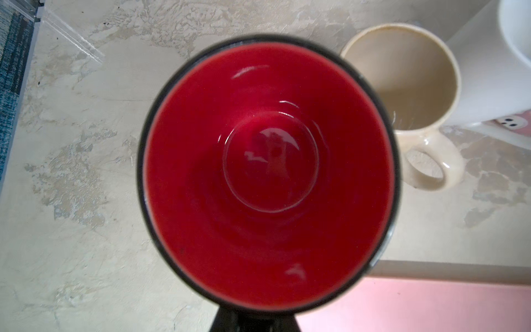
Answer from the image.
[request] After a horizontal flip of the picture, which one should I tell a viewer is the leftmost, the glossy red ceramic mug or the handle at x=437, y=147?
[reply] The handle.
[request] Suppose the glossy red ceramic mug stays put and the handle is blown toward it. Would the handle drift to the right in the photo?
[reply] No.
